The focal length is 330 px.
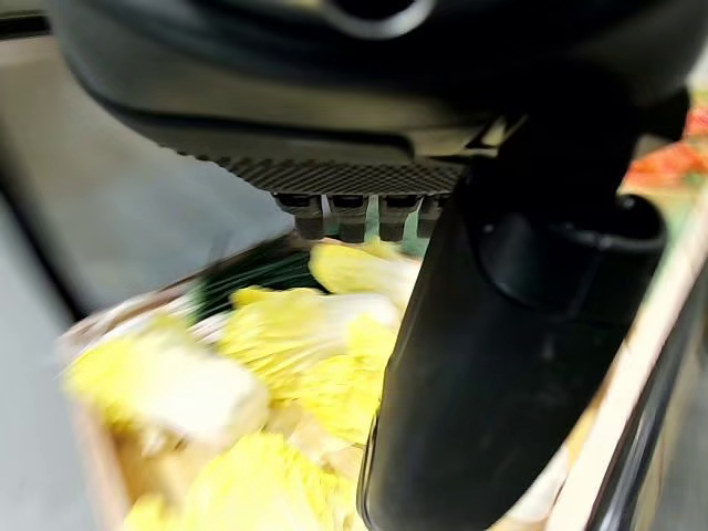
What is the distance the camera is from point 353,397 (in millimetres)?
241

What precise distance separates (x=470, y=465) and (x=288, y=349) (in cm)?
27.5

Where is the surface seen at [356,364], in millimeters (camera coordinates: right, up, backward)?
(-11, -64, -251)

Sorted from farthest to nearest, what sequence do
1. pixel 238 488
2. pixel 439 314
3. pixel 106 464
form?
1. pixel 106 464
2. pixel 238 488
3. pixel 439 314

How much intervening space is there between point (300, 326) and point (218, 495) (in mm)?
154

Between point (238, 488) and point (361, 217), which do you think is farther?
point (238, 488)

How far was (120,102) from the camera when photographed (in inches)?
1.98

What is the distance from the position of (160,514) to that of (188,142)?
230mm

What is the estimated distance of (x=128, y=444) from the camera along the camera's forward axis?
0.291m

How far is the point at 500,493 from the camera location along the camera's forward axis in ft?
0.222

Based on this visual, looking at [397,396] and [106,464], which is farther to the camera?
[106,464]

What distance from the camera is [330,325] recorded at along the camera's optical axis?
1.080 feet

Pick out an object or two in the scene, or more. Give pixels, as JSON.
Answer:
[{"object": "cabbages", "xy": [299, 344]}]

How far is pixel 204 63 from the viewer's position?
1.66 inches

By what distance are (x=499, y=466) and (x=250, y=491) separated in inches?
7.34

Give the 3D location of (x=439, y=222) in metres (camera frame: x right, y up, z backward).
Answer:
(0.013, 0.011, -0.063)

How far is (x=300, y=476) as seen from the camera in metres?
0.210

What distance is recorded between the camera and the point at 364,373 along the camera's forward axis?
24.5 centimetres
